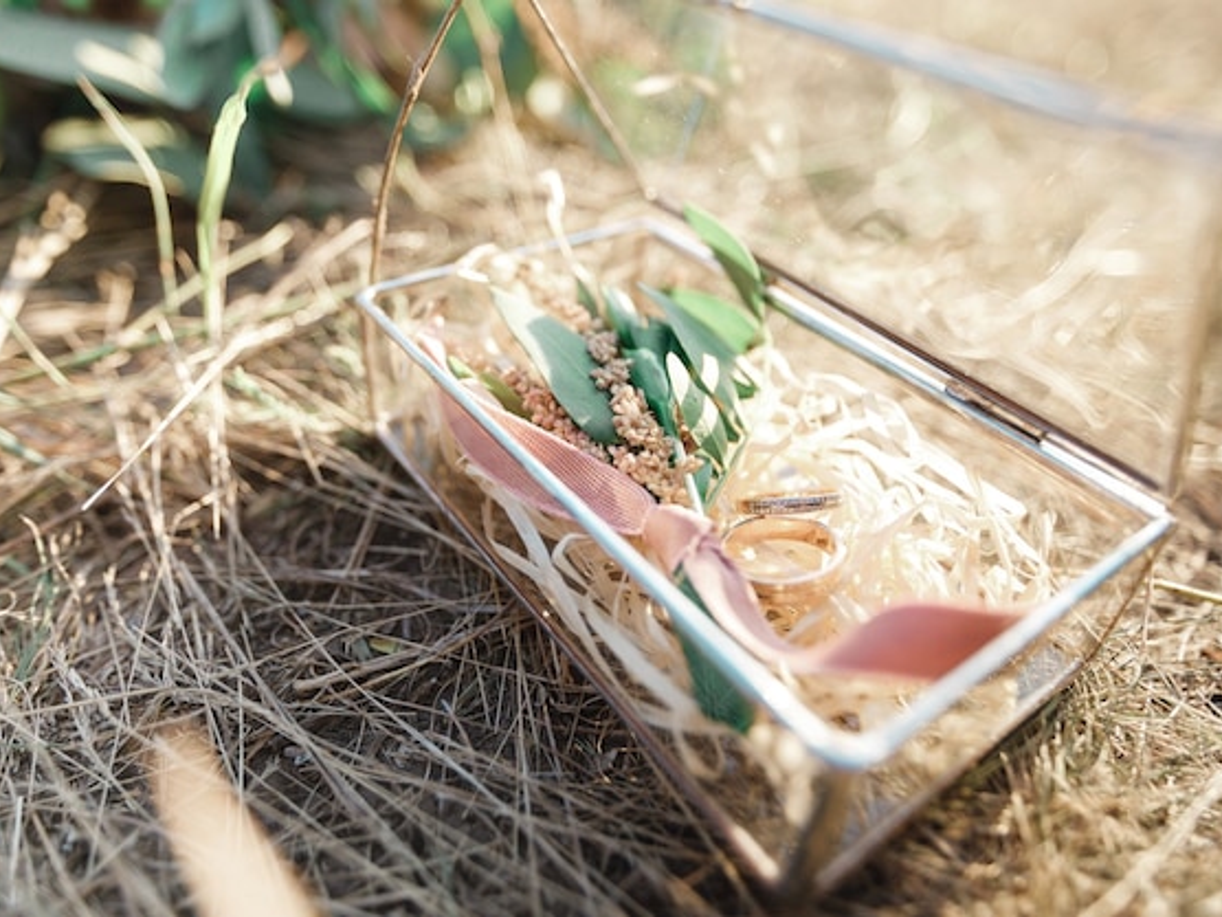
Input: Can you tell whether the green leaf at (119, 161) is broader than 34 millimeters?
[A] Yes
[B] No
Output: B
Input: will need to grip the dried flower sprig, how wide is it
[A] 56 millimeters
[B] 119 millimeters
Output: A
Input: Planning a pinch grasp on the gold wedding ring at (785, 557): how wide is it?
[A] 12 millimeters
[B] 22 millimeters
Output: B
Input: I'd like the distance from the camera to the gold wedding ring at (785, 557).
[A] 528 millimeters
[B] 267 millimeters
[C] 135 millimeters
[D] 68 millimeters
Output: B
